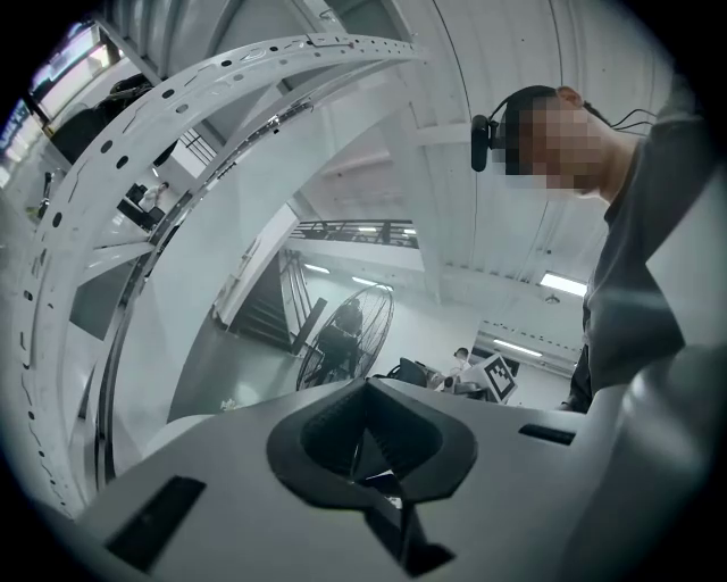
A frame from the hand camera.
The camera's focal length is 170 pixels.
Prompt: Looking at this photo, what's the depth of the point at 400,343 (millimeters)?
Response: 3477 millimeters

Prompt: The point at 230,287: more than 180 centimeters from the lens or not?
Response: yes

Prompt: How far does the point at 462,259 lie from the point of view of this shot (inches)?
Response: 95.0 inches

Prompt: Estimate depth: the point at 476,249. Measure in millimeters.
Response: 2103 millimeters

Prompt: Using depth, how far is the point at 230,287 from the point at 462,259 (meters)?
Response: 3.695 meters

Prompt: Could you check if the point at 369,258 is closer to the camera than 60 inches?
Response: no

